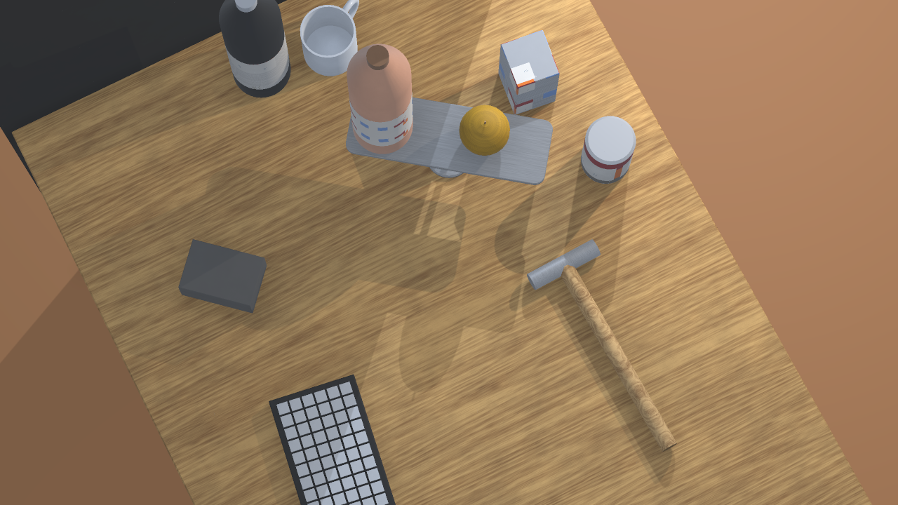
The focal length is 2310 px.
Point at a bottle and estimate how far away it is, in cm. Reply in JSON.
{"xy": [255, 45], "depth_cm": 325.7}
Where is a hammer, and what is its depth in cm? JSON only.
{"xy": [603, 332], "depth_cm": 337.2}
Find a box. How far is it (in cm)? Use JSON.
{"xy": [528, 72], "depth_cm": 335.5}
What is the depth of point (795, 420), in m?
3.368
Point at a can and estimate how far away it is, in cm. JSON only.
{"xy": [607, 149], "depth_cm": 335.2}
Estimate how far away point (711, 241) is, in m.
3.433
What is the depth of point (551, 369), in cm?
338.4
